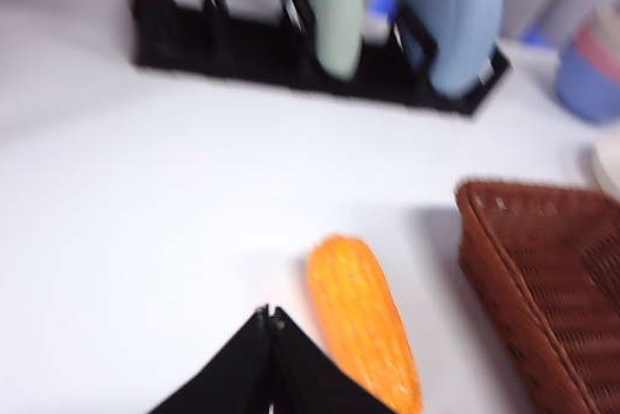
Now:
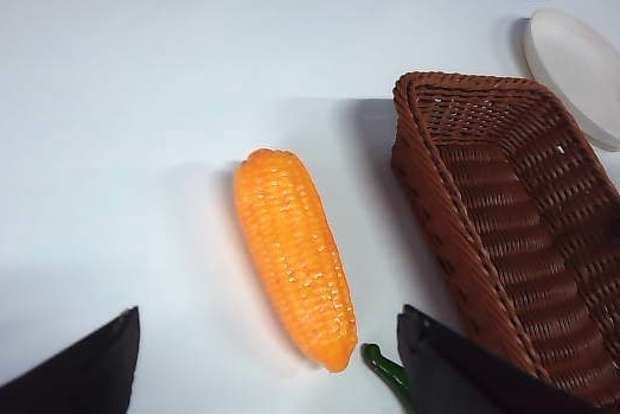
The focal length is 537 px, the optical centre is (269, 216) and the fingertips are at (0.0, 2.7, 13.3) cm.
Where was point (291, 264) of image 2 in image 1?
[358, 330]
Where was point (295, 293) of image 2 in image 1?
[362, 356]
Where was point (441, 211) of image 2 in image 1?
[507, 297]
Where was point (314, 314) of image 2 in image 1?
[380, 377]
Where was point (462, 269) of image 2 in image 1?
[534, 356]
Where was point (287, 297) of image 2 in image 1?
[354, 360]
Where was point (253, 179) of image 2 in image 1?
[323, 258]
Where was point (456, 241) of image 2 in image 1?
[524, 323]
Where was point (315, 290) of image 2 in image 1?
[381, 354]
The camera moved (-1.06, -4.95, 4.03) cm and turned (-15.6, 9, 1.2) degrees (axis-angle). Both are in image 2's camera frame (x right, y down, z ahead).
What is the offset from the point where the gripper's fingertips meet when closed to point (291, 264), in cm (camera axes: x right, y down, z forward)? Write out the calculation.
Same point in image 1: (358, 330)
Lens distortion: small
Corrected for the turn = (358, 330) rotated by (15.6, -9, -1.2) degrees = (272, 180)
Shift in y = 180 - 264 = -84 px
Pixels from centre = 180 - 216 = -36 px
Depth = (focal length * move down - pixels from centre * move ahead) / shift = (537 * (-4.95) - (-36) * 4.03) / (-84) = (-2658.15 - (-145.08)) / (-84) = -2513.07 / (-84) = 29.9 cm
Right of the camera = (x - centre x) * depth / focal length = (291 - 269) * 29.9 / 537 = 1.2 cm
Down from the camera = (y - centre y) * depth / focal length = (264 - 216) * 29.9 / 537 = 2.7 cm
From the fingertips = (right, down, depth) - fingertips = (1.2, 2.7, 29.9) - (0.0, 2.7, 13.3) = (1.2, 0.0, 16.6) cm
Between the fingers? no
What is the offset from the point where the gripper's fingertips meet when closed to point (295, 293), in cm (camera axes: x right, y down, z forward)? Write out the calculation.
Same point in image 1: (362, 356)
Lens distortion: small
Corrected for the turn = (362, 356) rotated by (15.6, -9, -1.2) degrees = (276, 205)
Shift in y = 205 - 293 = -88 px
Pixels from centre = 205 - 216 = -11 px
Depth = (focal length * move down - pixels from centre * move ahead) / shift = (537 * (-4.95) - (-11) * 4.03) / (-88) = (-2658.15 - (-44.33)) / (-88) = -2613.82 / (-88) = 29.7 cm
Right of the camera = (x - centre x) * depth / focal length = (295 - 269) * 29.7 / 537 = 1.4 cm
Down from the camera = (y - centre y) * depth / focal length = (293 - 216) * 29.7 / 537 = 4.3 cm
From the fingertips = (right, down, depth) - fingertips = (1.4, 4.3, 29.7) - (0.0, 2.7, 13.3) = (1.4, 1.6, 16.4) cm
Between the fingers? no
